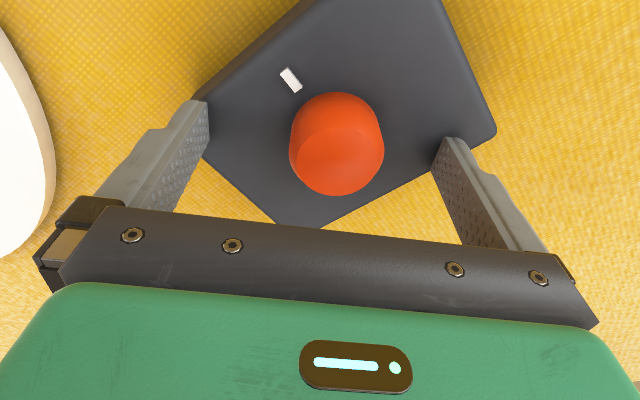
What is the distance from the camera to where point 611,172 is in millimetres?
231

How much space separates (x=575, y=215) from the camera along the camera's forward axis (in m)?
0.257

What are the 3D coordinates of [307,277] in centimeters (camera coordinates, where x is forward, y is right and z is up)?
(6.9, -0.3, -1.6)

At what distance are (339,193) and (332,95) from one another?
4.3cm

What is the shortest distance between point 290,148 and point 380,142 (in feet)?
0.125

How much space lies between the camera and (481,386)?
0.057 m

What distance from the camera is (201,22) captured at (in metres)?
0.172

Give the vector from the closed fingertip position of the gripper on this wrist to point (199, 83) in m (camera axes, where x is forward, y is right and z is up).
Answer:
(0.030, -0.072, 0.037)

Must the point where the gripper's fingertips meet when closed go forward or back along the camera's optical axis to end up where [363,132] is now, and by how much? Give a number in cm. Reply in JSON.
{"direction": "back", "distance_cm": 2.8}

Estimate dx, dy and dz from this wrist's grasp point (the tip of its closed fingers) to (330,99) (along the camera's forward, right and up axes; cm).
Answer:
(-1.9, 0.1, 1.3)

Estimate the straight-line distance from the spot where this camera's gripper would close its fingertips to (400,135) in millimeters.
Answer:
36

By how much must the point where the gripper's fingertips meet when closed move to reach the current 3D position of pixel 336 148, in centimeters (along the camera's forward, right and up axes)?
(-2.8, 0.4, -0.9)

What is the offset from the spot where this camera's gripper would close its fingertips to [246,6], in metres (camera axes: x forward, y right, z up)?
(0.005, -0.040, 0.066)

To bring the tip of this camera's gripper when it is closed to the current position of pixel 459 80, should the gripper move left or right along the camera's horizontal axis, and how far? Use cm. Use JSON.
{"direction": "right", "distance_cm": 5.7}

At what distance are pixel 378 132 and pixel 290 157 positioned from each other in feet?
0.128

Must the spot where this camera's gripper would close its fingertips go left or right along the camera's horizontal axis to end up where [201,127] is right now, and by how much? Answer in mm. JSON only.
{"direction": "left", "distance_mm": 54}

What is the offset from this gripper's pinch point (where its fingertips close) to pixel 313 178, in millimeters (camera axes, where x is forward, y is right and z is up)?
(-17, -6, -21)

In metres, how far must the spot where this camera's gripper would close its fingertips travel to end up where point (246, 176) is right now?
0.048

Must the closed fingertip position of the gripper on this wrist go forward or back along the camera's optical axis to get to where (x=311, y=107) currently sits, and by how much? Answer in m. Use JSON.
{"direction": "back", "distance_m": 0.019}

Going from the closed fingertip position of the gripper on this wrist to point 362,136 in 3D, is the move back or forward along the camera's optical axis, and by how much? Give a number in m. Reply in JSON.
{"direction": "back", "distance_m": 0.029}
